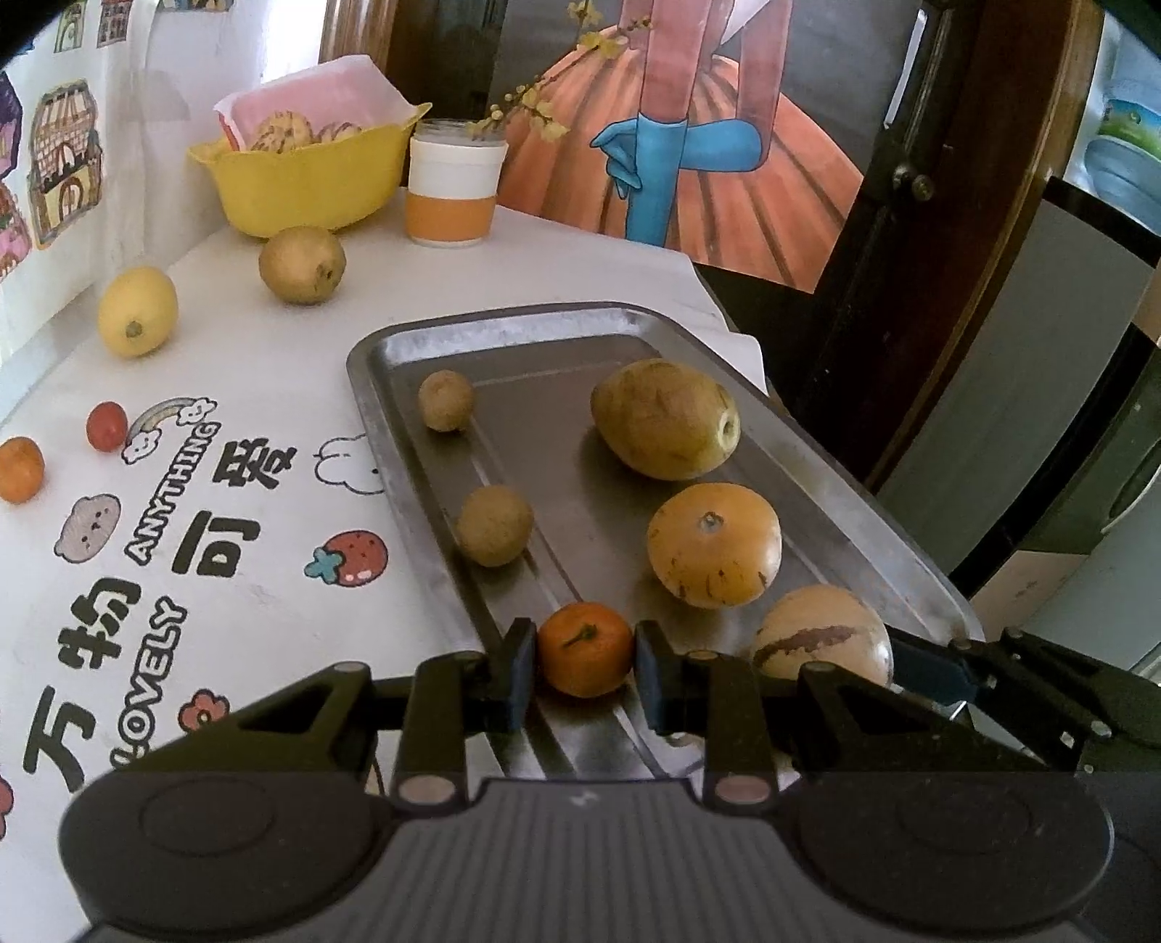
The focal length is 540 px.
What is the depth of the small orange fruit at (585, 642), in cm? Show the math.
True size ≈ 2.7 cm
Edges: (585, 602), (585, 697)
Size in pixels = 697 − 602 = 95 px
Distance = focal length × true size ÷ size in pixels = 540 × 2.7 ÷ 95 = 15.3 cm
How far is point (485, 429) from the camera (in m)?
0.246
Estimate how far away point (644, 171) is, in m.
0.677
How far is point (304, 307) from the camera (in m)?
0.300
